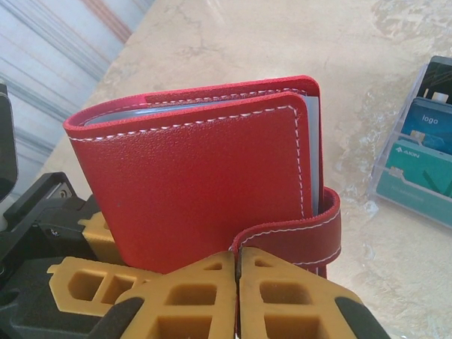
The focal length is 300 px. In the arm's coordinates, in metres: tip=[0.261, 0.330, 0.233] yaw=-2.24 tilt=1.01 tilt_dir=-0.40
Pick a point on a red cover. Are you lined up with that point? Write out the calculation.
Red cover: at (188, 182)
Where the gripper would land if it went straight down: (334, 295)
Error right in the image ≈ -0.007 m
Error up in the image ≈ 0.020 m
Image right, in the arm's axes = (cos(yaw), sin(yaw)) = (cos(-2.24), sin(-2.24)) = (-0.620, -0.784)
Image up, in the arm's axes = (-sin(yaw), cos(yaw)) = (0.784, -0.620)
Move = error right × image right + error up × image up = -0.007 × (-0.620, -0.784) + 0.020 × (0.784, -0.620) = (0.020, -0.007) m
Goal = tip + move = (0.261, 0.330) + (0.020, -0.007) = (0.281, 0.323) m
Length of the move = √(0.020² + (-0.007)²) = 0.021 m
Lined up (within 0.02 m)? 0.021 ≥ 0.02, so no
